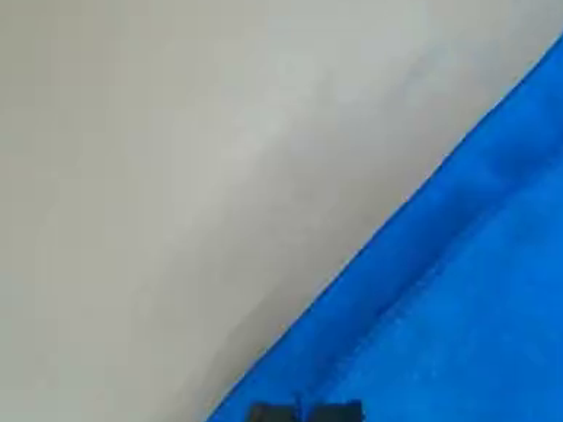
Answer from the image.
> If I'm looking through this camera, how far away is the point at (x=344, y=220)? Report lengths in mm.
about 231 mm
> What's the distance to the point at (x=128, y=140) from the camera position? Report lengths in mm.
about 240 mm
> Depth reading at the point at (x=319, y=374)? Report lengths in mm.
about 232 mm
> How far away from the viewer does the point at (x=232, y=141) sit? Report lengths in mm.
about 235 mm
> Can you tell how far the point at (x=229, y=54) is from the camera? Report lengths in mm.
about 232 mm
